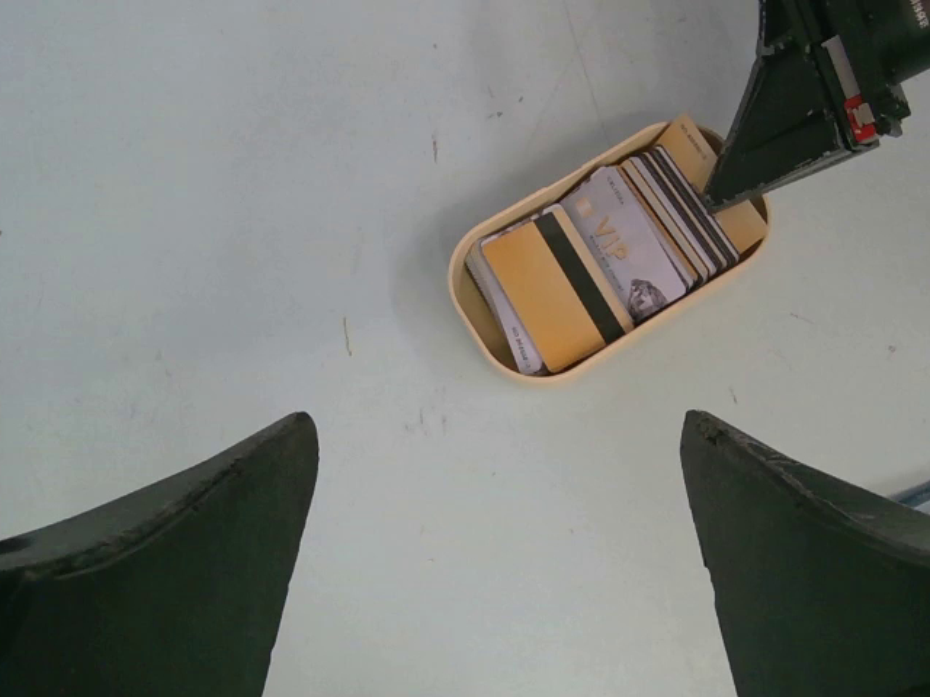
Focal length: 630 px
Should the hand be moved left or right to match up with the card holder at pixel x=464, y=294? -> Left.
what's the forward distance to the card holder from the fingertips along the tool axis -> 17.3 centimetres.
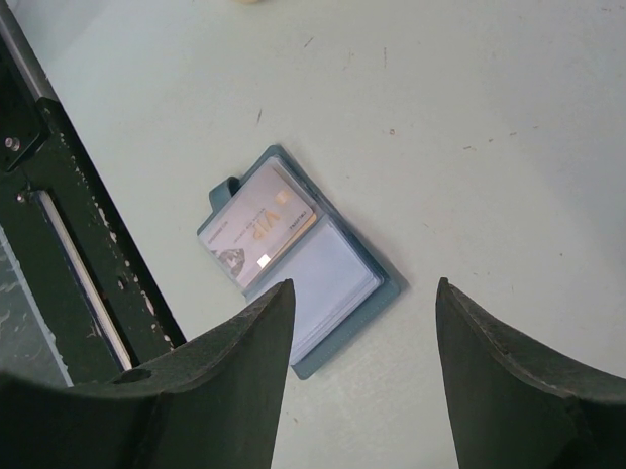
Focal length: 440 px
Should the hand be moved left or right to match up with the pale grey credit card? -> Left.
what's the forward distance to the pale grey credit card from the fingertips along the tool axis -> 14.7 centimetres.
